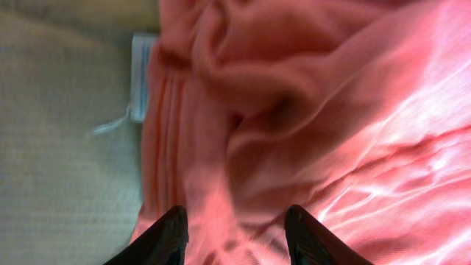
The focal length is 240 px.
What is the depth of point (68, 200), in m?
0.10
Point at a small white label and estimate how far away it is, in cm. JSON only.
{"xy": [144, 40], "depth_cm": 8.9}
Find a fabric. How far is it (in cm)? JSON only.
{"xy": [310, 113], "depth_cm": 9.9}
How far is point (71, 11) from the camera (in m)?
0.09
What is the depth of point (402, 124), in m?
0.11
